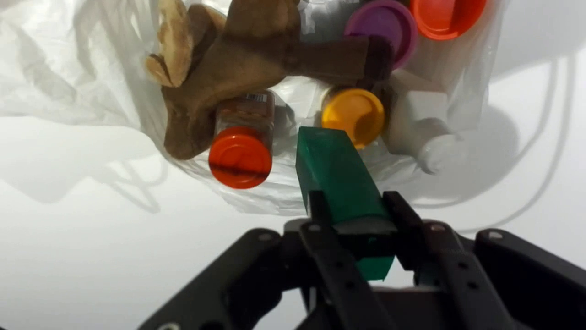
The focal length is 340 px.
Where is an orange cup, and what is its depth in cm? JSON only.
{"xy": [446, 17], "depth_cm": 23.9}
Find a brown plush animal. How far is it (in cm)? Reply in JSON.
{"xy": [226, 57], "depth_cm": 24.1}
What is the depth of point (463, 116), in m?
0.252
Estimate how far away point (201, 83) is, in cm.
25.0
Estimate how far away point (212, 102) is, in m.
0.262
